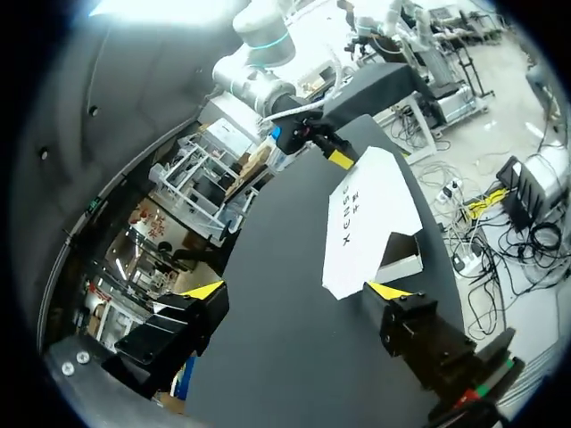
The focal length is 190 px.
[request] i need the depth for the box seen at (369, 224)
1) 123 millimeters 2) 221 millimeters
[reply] 2
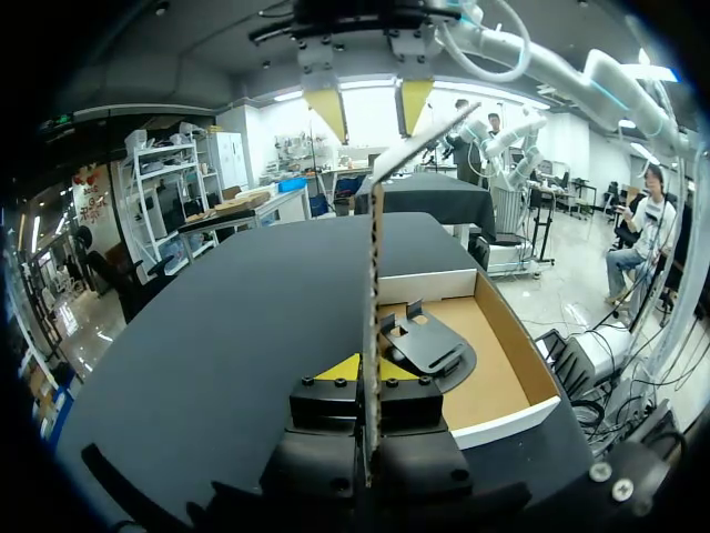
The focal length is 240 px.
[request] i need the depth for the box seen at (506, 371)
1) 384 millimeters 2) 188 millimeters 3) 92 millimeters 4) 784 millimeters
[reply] 2
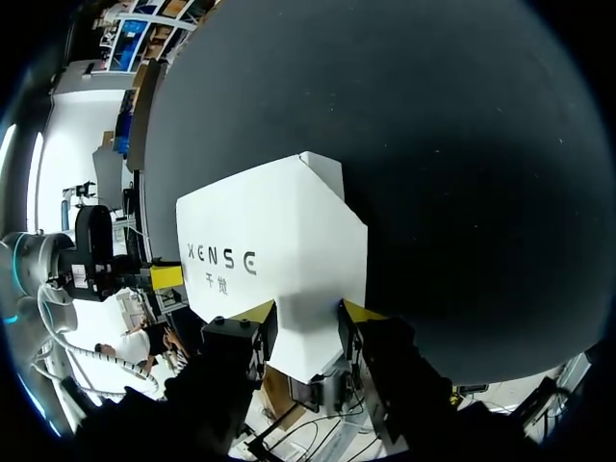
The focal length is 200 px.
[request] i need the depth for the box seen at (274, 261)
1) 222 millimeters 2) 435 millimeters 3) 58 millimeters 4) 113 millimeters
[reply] 4
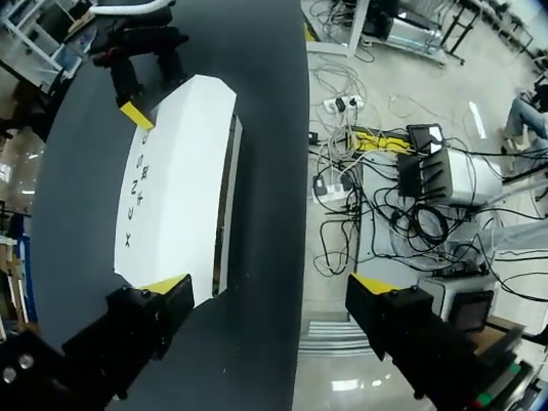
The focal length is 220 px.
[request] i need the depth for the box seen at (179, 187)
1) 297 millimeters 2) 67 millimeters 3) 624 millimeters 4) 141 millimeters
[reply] 4
